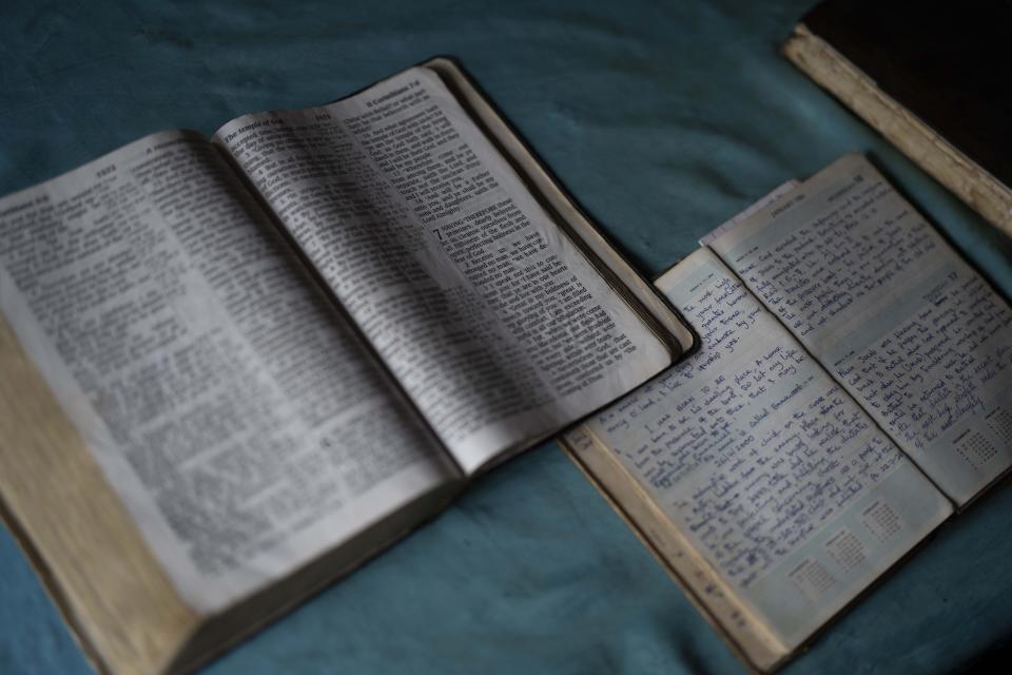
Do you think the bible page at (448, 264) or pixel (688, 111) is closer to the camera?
bible page at (448, 264)

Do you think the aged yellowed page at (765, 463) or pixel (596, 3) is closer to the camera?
aged yellowed page at (765, 463)

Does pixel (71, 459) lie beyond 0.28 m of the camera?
yes

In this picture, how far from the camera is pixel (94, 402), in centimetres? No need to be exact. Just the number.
50

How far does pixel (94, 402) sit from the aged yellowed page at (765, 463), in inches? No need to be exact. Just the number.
11

